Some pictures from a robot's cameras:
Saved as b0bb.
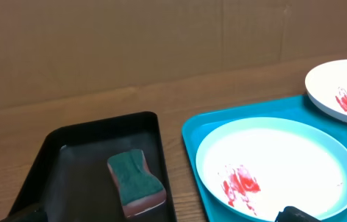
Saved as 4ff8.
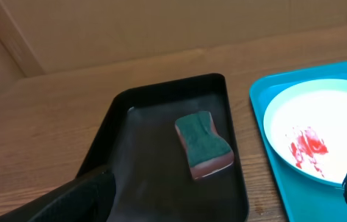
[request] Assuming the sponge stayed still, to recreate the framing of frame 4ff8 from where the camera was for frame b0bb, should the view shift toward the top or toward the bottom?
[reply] Toward the bottom
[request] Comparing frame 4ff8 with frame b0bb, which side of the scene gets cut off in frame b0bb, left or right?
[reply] Left
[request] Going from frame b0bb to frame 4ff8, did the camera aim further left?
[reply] Yes
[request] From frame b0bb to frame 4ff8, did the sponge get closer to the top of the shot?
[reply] Yes
